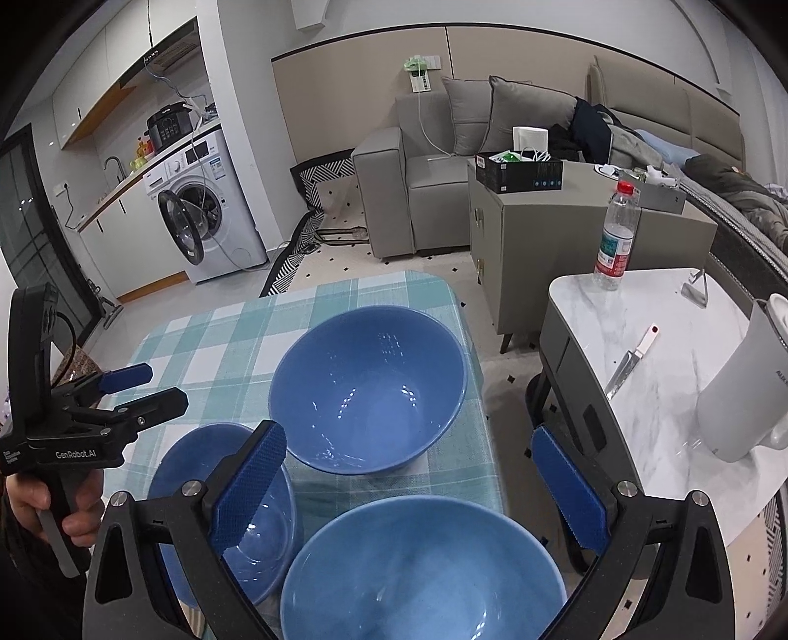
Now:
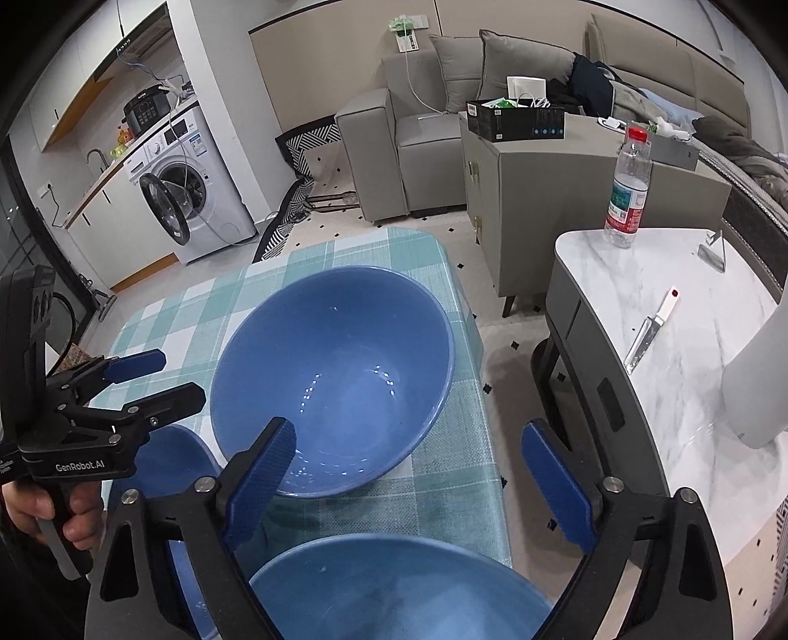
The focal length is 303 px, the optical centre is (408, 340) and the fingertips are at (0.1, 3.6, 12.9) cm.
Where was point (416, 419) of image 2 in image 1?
[435, 424]
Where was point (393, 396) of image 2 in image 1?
[414, 408]
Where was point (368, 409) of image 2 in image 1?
[393, 418]
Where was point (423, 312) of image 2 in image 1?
[441, 344]
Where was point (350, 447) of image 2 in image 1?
[378, 446]
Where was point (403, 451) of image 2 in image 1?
[422, 448]
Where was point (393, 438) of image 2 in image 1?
[415, 441]
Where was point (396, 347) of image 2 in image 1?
[416, 371]
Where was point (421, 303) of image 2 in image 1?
[440, 336]
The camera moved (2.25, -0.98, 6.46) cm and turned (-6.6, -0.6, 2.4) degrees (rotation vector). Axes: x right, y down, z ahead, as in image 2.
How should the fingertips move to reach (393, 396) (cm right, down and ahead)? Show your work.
Same point in image 1: (414, 408)
Lens distortion: small
Corrected for the turn = (414, 408) rotated by (6.6, 0.6, -2.4) degrees = (419, 372)
Disparity in x = 419 - 393 = 26 px
Pixels from centre = 419 - 408 = 11 px
Depth = (focal length * move right - pixels from centre * move ahead) / disparity = (303 * 2.25 - 11 * 6.46) / 26 = (681.75 - 71.06) / 26 = 610.69 / 26 = 23.5 cm
Right of the camera = (x - centre x) * depth / focal length = (393 - 408) * 23.5 / 303 = -1.2 cm
Down from the camera = (y - centre y) * depth / focal length = (396 - 340) * 23.5 / 303 = 4.3 cm
Offset = (right, down, depth) - fingertips = (-1.2, 4.3, 23.5) - (0.1, 3.6, 12.9) = (-1.3, 0.7, 10.6) cm
Between the fingers? no
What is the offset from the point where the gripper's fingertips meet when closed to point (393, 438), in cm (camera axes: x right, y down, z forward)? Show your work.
Same point in image 1: (415, 441)
Lens distortion: small
Corrected for the turn = (415, 441) rotated by (6.6, 0.6, -2.4) degrees = (421, 403)
Disparity in y = 403 - 438 = -35 px
Pixels from centre = 403 - 340 = 63 px
Depth = (focal length * move down - pixels from centre * move ahead) / disparity = (303 * (-0.98) - 63 * 6.46) / (-35) = (-296.94 - 406.98) / (-35) = -703.92 / (-35) = 20.1 cm
Right of the camera ~ -1.0 cm
Down from the camera ~ 6.8 cm
Offset = (right, down, depth) - fingertips = (-1.0, 6.8, 20.1) - (0.1, 3.6, 12.9) = (-1.1, 3.2, 7.2) cm
Between the fingers? no
